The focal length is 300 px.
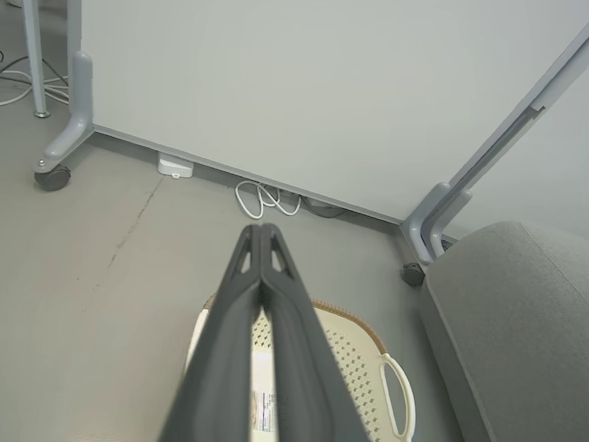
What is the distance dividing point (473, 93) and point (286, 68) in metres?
0.427

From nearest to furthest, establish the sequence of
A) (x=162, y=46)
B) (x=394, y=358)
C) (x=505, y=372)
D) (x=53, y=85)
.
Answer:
(x=505, y=372)
(x=162, y=46)
(x=394, y=358)
(x=53, y=85)

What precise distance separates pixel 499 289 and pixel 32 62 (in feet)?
3.734

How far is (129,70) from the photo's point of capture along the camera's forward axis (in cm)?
60.8

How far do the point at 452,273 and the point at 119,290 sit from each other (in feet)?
2.143

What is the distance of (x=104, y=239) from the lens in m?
0.567

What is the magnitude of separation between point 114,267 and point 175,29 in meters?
0.486

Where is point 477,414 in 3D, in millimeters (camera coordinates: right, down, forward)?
(297, 316, 505)

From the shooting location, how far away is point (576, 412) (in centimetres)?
38.6

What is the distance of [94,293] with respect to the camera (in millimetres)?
487

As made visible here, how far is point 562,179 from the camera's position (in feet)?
2.797

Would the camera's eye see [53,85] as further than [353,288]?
Yes

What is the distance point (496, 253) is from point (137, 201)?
2.465 feet

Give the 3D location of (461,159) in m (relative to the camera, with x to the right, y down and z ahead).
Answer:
(0.434, -0.161, 0.803)

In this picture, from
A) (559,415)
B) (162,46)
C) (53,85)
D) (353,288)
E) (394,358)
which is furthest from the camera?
(53,85)

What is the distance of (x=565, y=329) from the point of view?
1.435ft

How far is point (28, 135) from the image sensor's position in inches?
26.34

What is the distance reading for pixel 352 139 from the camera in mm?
749

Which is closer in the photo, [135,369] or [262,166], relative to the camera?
[135,369]

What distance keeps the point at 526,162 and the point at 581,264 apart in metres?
0.415

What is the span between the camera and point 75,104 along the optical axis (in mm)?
629

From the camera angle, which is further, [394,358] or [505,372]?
[394,358]

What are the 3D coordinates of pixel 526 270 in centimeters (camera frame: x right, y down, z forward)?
(38.4, 8.2, 51.9)
